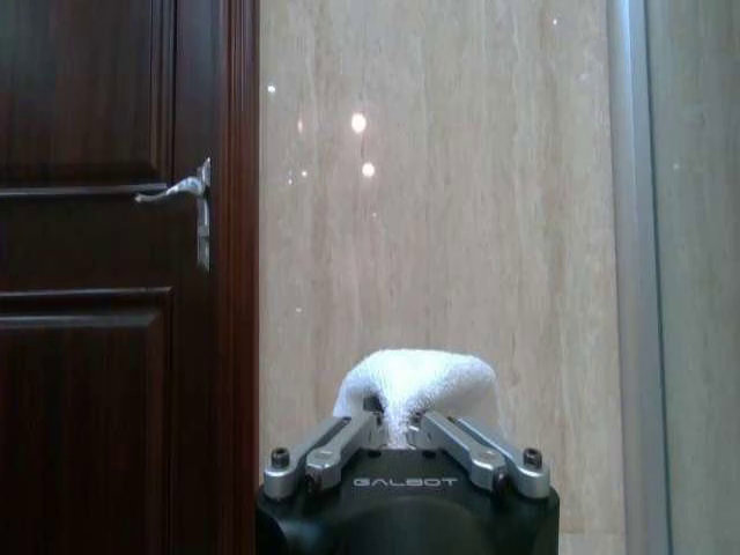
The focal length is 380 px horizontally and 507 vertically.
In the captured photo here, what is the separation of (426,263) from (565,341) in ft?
0.676

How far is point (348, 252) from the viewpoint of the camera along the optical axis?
20.75 inches

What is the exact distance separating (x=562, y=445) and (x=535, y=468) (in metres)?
0.437

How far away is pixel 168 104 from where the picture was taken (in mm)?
644

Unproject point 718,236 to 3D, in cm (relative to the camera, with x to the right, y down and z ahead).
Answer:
(45.4, -4.7, 49.5)

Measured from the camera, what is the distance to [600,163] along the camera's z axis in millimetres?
521

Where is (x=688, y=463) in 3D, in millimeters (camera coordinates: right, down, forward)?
(402, 173, 480)

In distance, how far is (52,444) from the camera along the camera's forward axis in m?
0.623

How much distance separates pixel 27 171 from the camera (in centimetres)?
64.8

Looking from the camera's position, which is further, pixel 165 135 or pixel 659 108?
pixel 165 135

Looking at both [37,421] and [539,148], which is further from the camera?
[37,421]

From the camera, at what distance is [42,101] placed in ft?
2.140

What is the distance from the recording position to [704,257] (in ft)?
1.607

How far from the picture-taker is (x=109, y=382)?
0.625 metres

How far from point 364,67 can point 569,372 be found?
1.406 feet

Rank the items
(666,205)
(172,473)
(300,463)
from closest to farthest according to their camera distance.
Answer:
(300,463), (666,205), (172,473)

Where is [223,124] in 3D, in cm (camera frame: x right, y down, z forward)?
(-21.5, -16.9, 52.7)

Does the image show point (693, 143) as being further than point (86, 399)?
No

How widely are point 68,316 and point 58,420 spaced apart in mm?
132

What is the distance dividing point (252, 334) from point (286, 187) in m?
0.162

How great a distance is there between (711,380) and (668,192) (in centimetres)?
19.2

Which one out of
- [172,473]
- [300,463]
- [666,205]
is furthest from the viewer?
[172,473]

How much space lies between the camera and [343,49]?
0.540 meters
